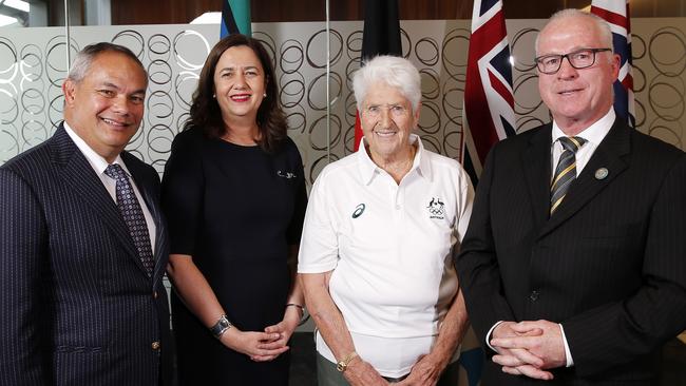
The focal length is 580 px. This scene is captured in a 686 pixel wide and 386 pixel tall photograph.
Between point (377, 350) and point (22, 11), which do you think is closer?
point (377, 350)

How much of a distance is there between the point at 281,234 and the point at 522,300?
1065mm

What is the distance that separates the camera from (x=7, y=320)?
62.4 inches

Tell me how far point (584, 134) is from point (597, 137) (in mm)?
41

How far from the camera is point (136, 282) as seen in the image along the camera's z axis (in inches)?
72.0

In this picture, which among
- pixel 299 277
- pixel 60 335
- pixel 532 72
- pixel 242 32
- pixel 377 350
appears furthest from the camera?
pixel 532 72

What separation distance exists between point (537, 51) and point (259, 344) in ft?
5.05

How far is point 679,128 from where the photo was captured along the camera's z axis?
411 cm

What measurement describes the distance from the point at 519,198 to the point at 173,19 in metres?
3.27

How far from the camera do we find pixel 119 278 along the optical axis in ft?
5.84

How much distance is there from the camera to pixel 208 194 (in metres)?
2.37

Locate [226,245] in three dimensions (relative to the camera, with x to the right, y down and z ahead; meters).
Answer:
(-0.48, 0.22, 2.38)

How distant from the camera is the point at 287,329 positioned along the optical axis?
8.09ft

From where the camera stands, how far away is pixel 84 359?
67.4 inches

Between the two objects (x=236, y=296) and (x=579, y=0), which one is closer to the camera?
(x=236, y=296)

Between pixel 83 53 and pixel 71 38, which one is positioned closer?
pixel 83 53

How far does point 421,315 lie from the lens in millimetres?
2102

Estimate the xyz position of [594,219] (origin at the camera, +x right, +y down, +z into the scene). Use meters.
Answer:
(0.72, 0.08, 1.65)

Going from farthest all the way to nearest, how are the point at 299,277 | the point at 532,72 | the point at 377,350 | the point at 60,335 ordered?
the point at 532,72, the point at 299,277, the point at 377,350, the point at 60,335

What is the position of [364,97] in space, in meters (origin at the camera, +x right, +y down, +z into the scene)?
(0.08, -0.37, 2.21)

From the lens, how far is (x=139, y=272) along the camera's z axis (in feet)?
6.05

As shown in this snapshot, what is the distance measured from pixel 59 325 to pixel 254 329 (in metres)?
0.90

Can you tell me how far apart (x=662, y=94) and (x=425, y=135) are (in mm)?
1691
